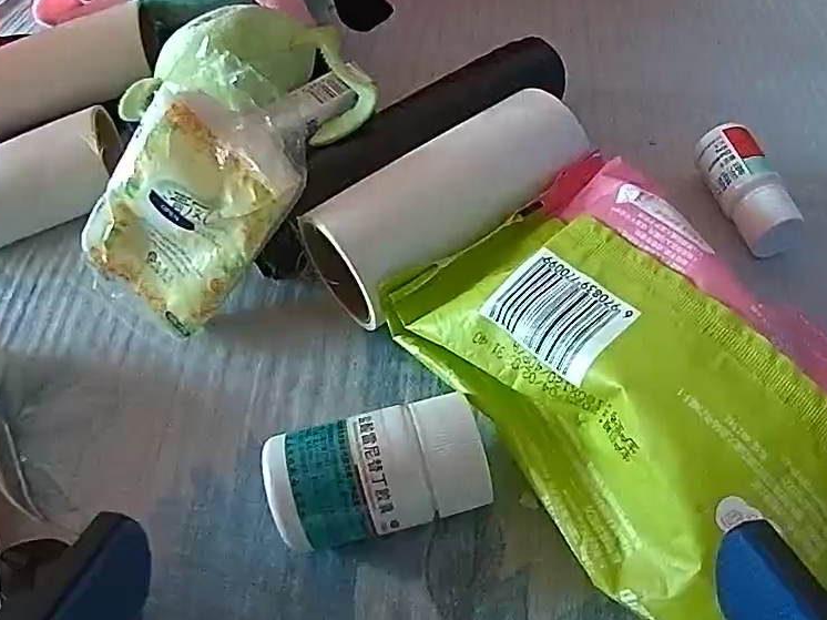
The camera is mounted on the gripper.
<question>Across, is the white bottle @ 379,474 bigger than 3 inches? (Y/N)</question>
<answer>N.</answer>
<question>Report the longest visible dimension of the white bottle @ 379,474. In inches, please. Just the number.</question>
<answer>2.4</answer>
<question>What's the camera depth reading for the white bottle @ 379,474, in inches? Just the number.</question>
<answer>6.9</answer>
